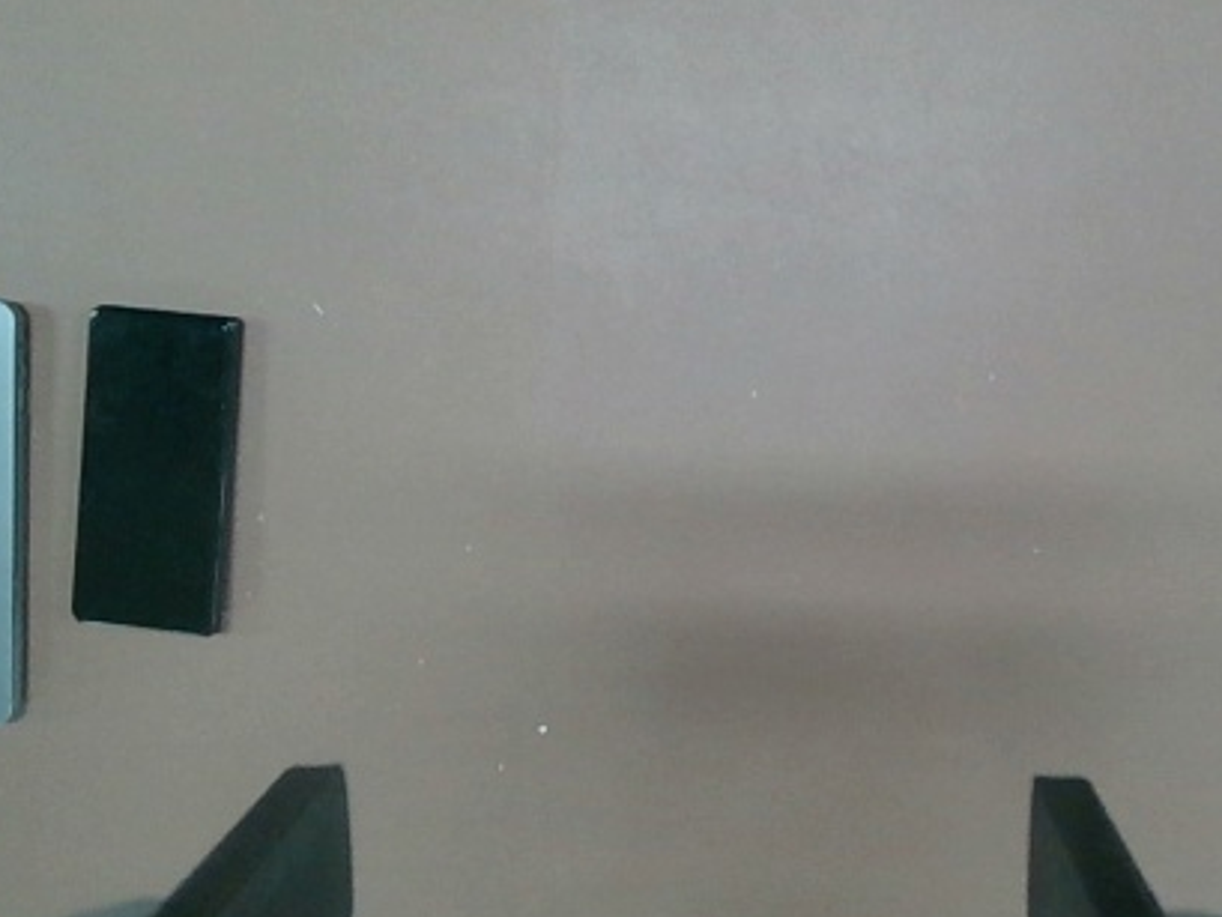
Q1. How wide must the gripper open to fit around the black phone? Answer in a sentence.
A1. The width of the black phone is 7.6 centimetres.

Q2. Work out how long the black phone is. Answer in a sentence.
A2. The true length of the black phone, not its pixel size, is 15.4 centimetres.

